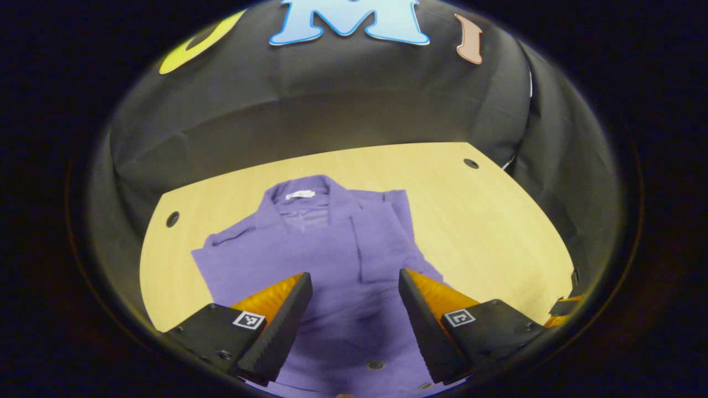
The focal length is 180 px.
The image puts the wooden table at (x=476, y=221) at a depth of 295 millimetres.
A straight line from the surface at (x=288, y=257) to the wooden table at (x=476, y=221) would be 354 millimetres long.
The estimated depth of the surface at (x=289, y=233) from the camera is 271 millimetres.
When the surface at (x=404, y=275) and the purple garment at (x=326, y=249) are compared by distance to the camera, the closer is the surface at (x=404, y=275).
